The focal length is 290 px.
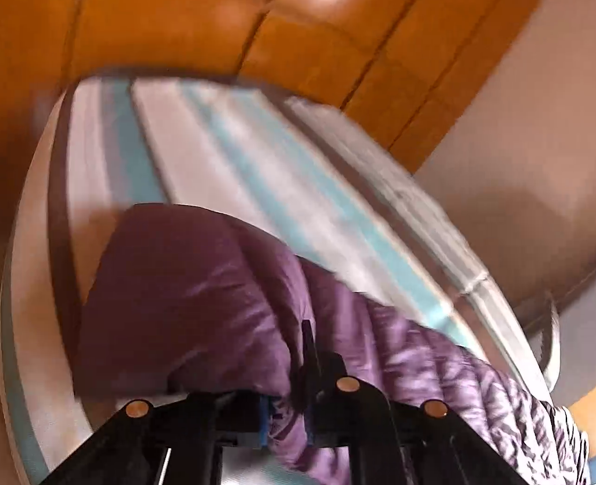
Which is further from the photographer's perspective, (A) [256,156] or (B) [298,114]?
(B) [298,114]

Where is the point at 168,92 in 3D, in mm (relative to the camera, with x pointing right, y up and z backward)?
(-175, 211, -329)

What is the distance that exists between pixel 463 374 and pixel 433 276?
5.16 inches

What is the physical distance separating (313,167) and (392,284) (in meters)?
0.170

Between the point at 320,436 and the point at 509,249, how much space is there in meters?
1.415

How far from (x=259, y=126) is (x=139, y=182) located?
196mm

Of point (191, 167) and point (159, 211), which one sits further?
point (191, 167)

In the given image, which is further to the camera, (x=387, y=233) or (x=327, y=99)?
(x=327, y=99)

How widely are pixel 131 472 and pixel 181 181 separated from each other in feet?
0.740

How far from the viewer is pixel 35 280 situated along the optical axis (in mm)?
117

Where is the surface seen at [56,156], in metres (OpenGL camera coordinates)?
(-0.216, 0.083, -0.181)

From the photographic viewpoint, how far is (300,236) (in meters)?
0.235

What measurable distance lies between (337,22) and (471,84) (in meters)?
0.838

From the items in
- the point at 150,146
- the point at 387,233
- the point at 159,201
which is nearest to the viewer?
the point at 159,201

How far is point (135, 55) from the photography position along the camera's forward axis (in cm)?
42.8

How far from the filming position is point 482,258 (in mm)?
1181

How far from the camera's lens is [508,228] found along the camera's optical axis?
1.079 metres

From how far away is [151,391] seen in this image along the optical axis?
86 millimetres

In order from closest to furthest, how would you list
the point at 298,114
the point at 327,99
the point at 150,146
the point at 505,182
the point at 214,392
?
the point at 214,392 → the point at 150,146 → the point at 298,114 → the point at 327,99 → the point at 505,182

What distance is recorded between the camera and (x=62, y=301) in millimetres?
120

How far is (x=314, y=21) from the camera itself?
21.69 inches

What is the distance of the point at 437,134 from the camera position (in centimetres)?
123.2

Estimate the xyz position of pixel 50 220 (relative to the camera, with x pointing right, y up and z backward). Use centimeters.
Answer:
(-17.3, 1.9, -14.6)
